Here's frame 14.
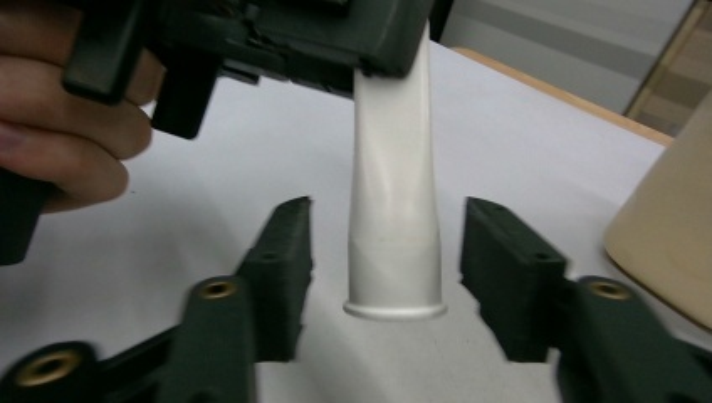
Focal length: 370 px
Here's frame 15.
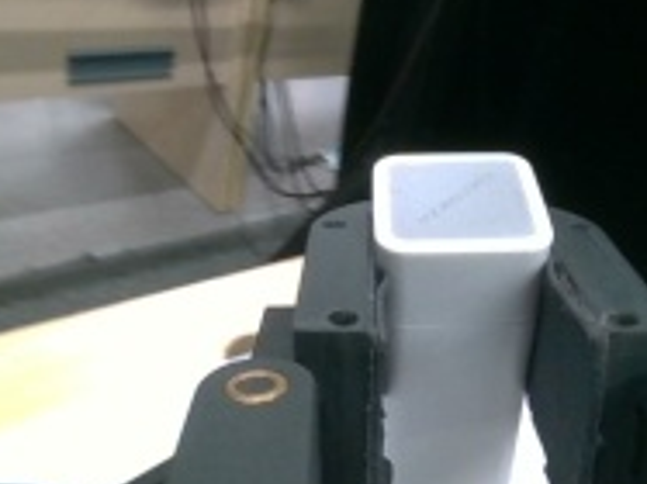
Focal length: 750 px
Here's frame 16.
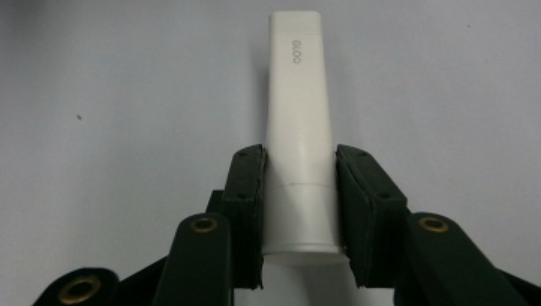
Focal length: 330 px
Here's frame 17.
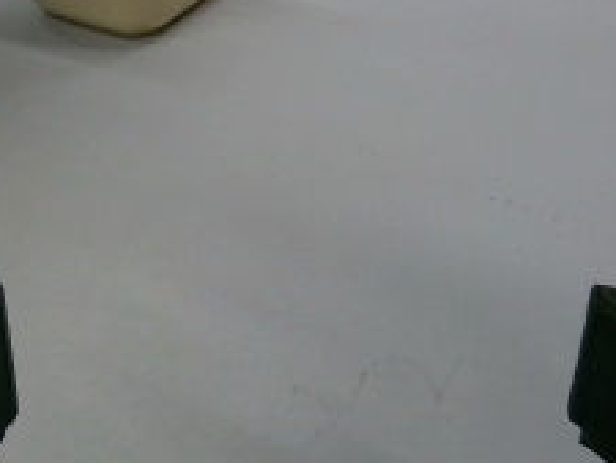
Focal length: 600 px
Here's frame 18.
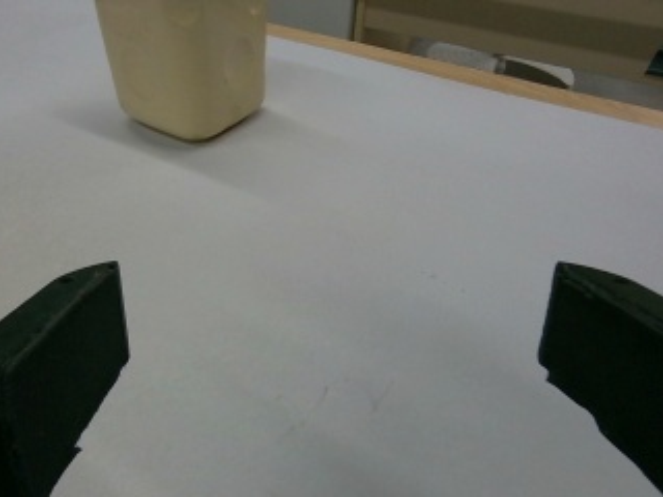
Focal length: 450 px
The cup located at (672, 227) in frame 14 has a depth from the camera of 7.0 inches.
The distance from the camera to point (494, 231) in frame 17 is 7.3 inches.
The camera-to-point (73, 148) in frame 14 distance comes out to 4.7 inches.
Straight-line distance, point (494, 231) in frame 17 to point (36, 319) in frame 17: 5.4 inches.
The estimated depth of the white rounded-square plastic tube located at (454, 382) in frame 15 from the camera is 3.9 inches.
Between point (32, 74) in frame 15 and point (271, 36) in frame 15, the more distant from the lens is point (271, 36) in frame 15.
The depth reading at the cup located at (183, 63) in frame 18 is 9.5 inches.
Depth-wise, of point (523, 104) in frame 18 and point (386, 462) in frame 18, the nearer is point (386, 462) in frame 18.
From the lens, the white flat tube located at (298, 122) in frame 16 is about 3.3 inches away.
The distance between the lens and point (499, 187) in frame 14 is 10.6 inches.
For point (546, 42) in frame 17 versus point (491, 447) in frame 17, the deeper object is point (546, 42) in frame 17.
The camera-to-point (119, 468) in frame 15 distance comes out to 14.1 inches.
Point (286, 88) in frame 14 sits 14.5 inches from the camera.
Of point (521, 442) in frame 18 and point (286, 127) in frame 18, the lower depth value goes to point (521, 442) in frame 18.
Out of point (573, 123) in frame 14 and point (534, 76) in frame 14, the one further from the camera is point (534, 76) in frame 14.
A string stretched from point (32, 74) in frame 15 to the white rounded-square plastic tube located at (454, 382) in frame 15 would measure 55.7 inches.
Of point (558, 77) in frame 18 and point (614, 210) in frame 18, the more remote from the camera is point (558, 77) in frame 18.
